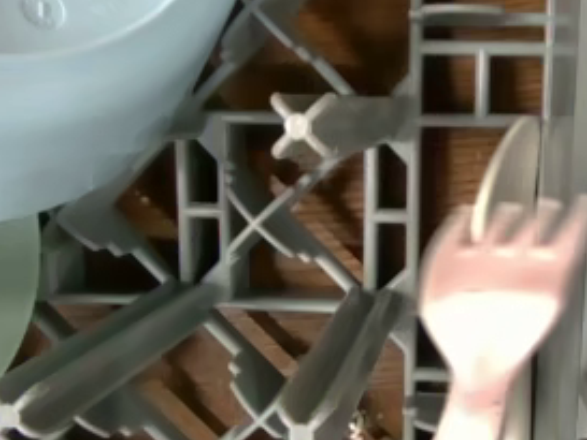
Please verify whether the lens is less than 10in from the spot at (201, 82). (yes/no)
yes
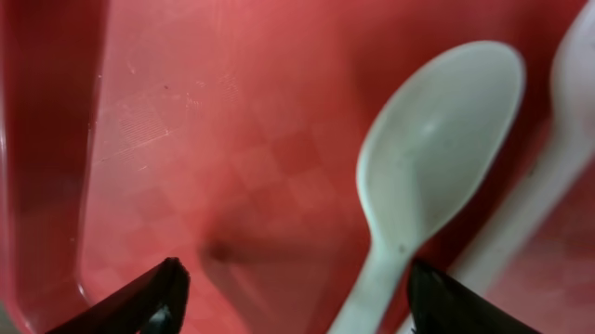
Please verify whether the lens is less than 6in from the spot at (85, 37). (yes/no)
yes
